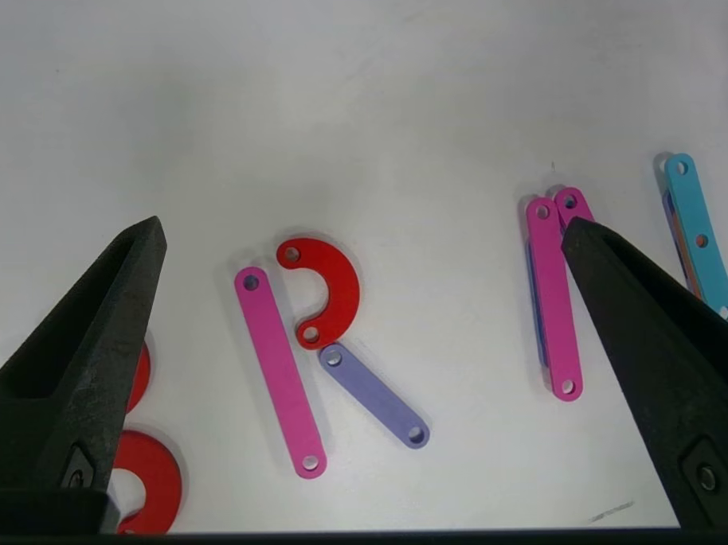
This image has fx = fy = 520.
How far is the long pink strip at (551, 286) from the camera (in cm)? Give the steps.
Real size ≈ 13.1 cm
Opposite edges: (539, 197), (567, 400)
Apparent size = sqrt((567 - 539)^2 + (400 - 197)^2) = 205 px
Distance from the camera = focal length * real size / apparent size = 520 * 13.1 / 205 = 33.2 cm
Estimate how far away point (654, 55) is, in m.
0.348
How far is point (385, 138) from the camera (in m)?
0.327
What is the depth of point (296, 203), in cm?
32.1
